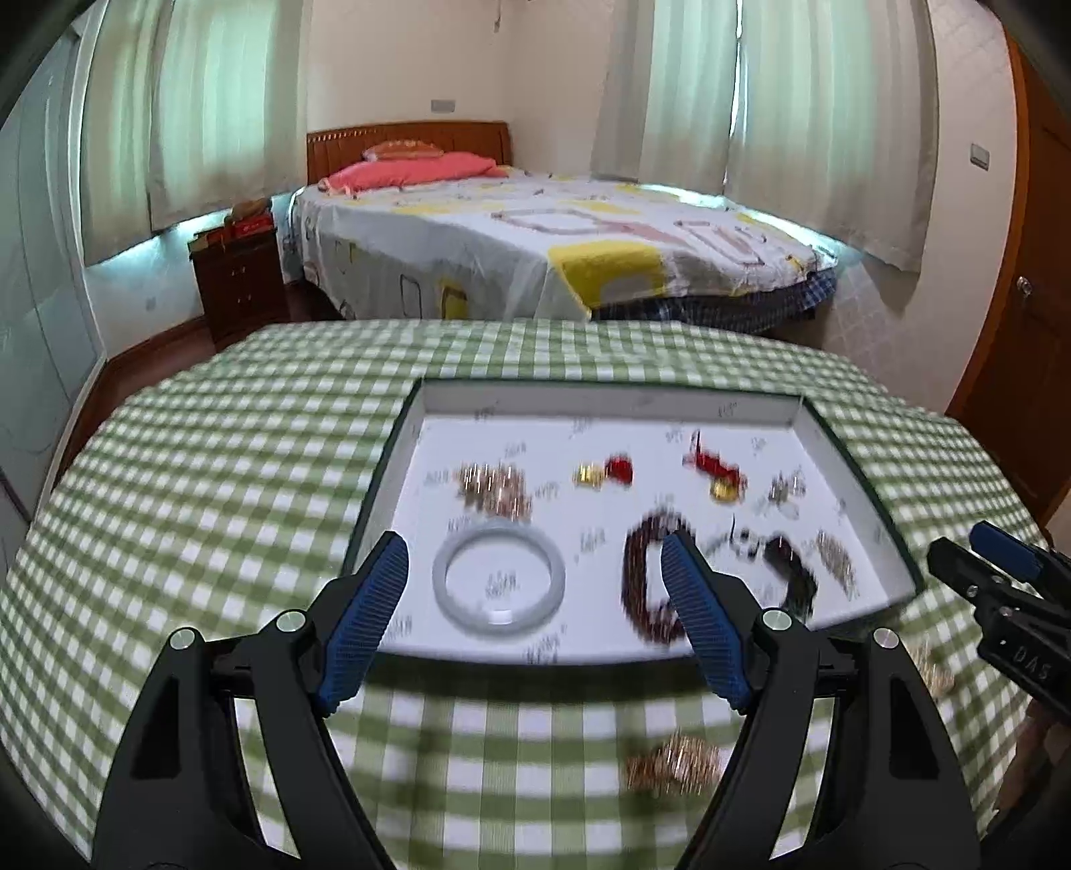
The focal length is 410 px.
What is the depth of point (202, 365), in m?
0.419
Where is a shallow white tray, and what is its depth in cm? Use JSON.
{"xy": [602, 401], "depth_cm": 31.8}
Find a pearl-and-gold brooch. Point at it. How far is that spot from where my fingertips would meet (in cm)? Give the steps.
Where the fingertips would meet: at (535, 539), depth ≈ 13.1 cm
Pearl-and-gold brooch: at (494, 489), depth ≈ 25.2 cm
Ahead = object depth − fingertip depth = 25.2 − 13.1 = 12.1 cm
Right of the fingertips ≈ -2.6 cm
Down from the fingertips ≈ 0.1 cm
Total distance = √(ahead² + right² + down²) = √(12.1² + (-2.6)² + 0.1²) = 12.4 cm
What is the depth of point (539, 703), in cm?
15.8
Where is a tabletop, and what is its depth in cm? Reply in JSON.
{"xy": [200, 481], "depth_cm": 24.6}
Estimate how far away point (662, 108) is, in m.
1.404
